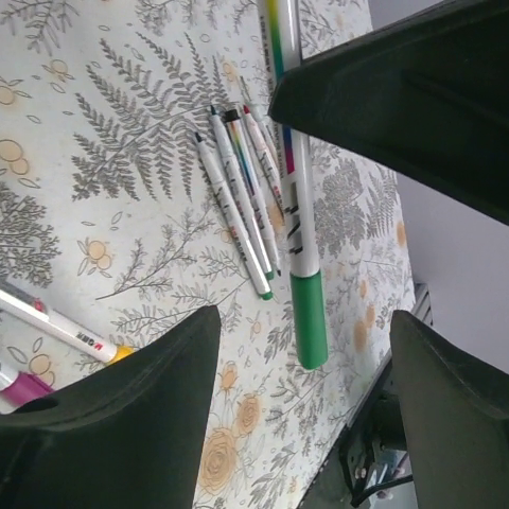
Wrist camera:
> Is the magenta cap at (29, 387) less than 20 cm from where the fingers end?
yes
